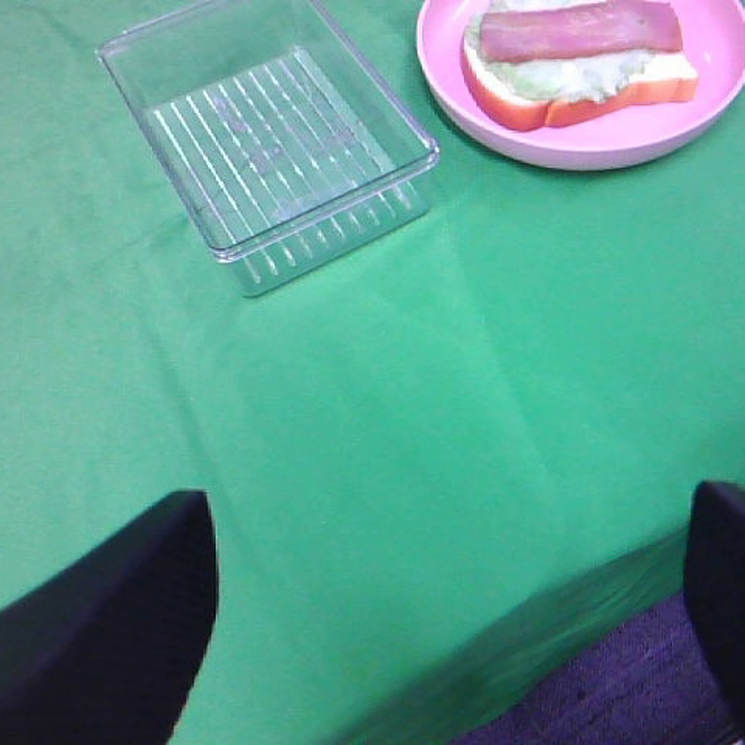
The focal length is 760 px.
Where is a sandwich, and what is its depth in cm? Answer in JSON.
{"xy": [547, 62], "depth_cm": 47.8}
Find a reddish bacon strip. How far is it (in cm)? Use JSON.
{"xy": [604, 27], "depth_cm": 48.4}
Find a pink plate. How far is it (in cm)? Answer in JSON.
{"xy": [632, 135], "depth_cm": 47.7}
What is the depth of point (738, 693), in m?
0.10
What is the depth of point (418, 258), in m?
0.44
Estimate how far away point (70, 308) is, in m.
0.43
